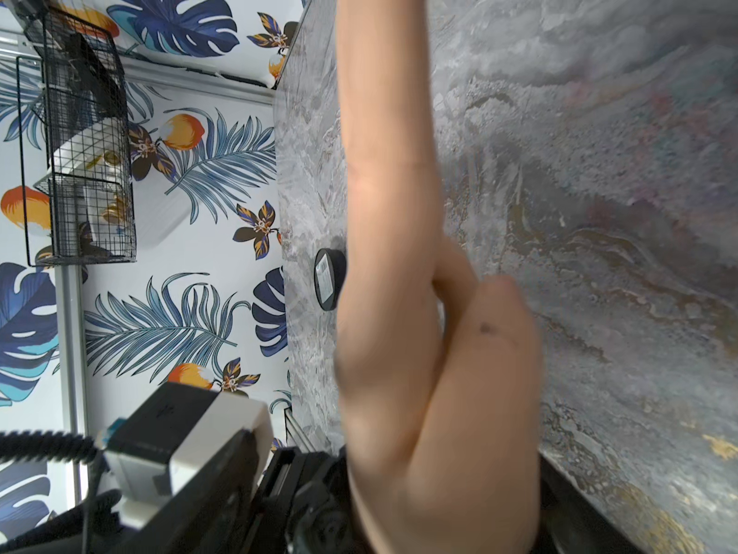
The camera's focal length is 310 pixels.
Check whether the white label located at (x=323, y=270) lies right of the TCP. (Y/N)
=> N
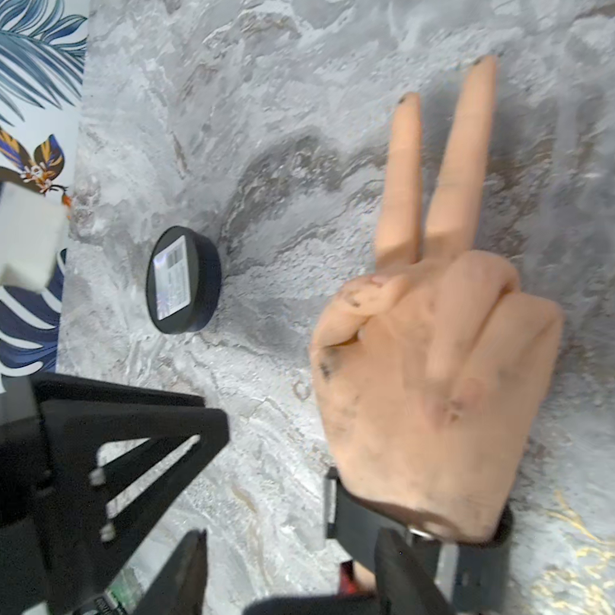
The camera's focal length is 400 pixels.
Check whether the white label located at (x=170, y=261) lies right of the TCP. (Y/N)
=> N
